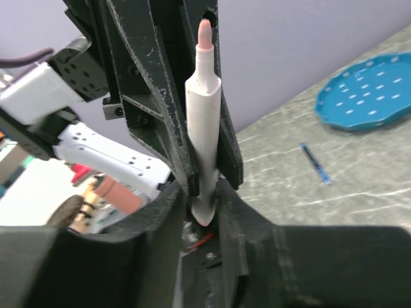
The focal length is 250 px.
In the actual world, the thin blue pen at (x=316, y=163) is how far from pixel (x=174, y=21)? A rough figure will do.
about 16 inches

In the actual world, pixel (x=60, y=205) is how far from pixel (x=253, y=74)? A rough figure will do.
about 71 inches

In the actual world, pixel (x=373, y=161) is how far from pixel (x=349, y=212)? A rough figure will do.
about 4 inches

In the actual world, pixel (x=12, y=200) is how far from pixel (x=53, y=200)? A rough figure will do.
about 12 inches

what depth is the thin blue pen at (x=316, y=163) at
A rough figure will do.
about 18 inches

